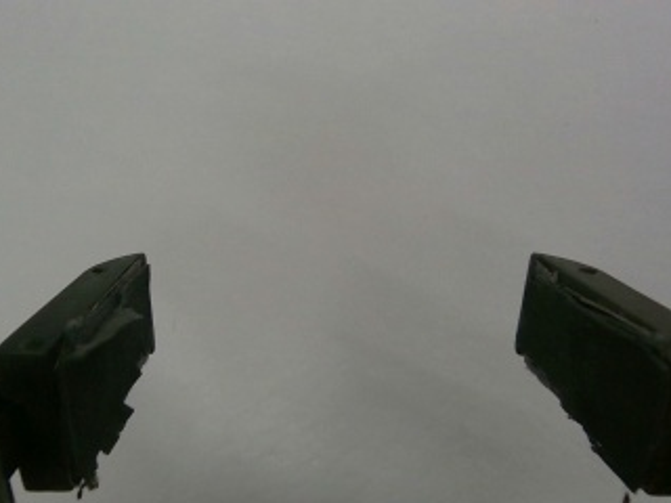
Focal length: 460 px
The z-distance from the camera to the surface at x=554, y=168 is 18.4 centimeters.
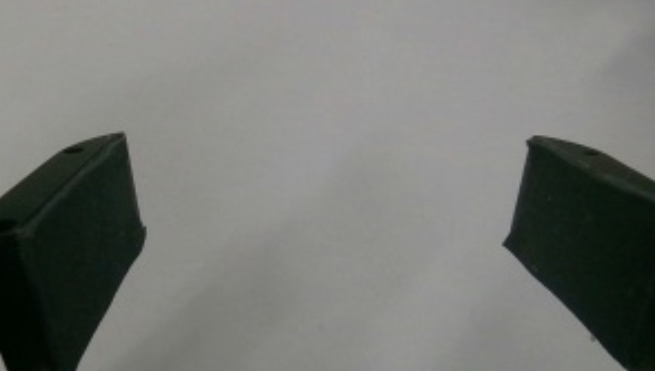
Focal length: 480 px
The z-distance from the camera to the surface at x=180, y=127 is 16.8 centimeters.
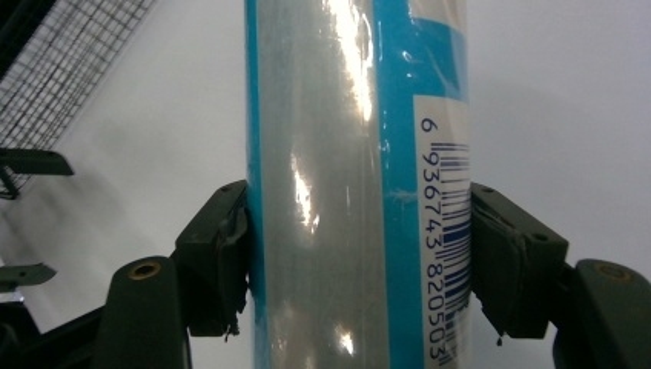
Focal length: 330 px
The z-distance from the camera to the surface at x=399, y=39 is 6.7 centimeters.
